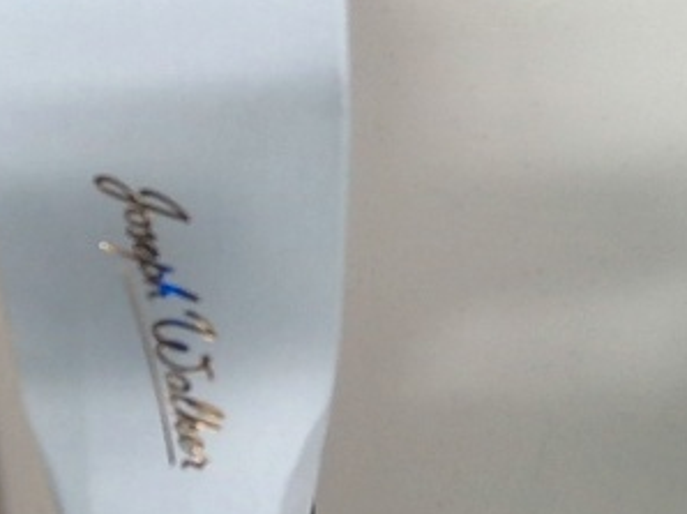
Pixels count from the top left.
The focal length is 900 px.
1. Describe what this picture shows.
A close-up shows a pale bluish-white object with the name "Joseph Walker" in shiny, underlined cursive, against a plain beige-grey background.
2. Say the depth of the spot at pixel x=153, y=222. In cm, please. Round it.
9
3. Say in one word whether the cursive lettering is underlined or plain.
Underlined
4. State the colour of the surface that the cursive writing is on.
The surface is a pale bluish white.
